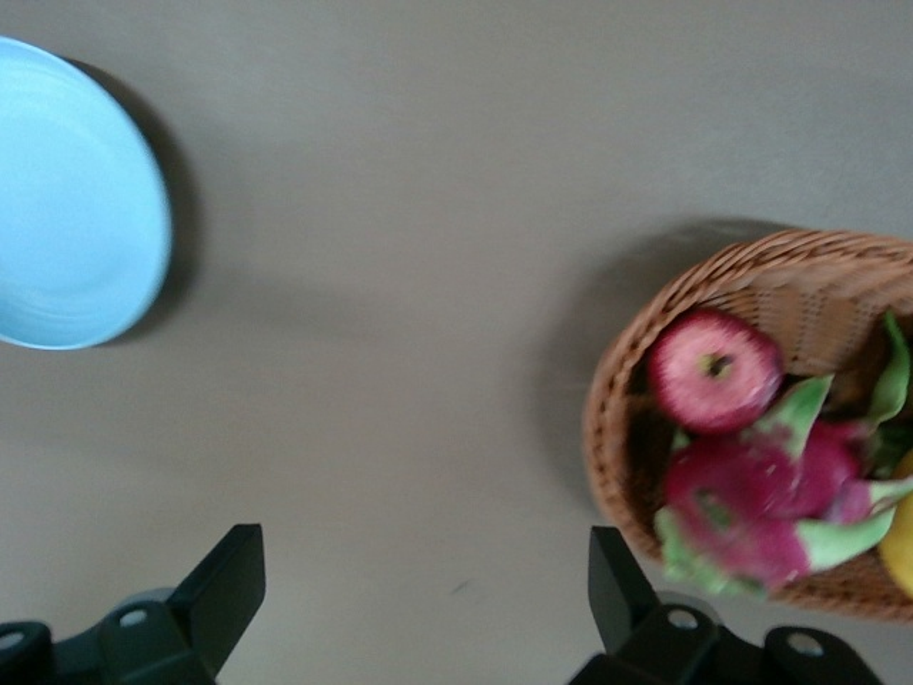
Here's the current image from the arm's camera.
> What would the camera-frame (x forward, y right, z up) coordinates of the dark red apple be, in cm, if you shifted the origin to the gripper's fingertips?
(13.8, 15.0, 5.0)
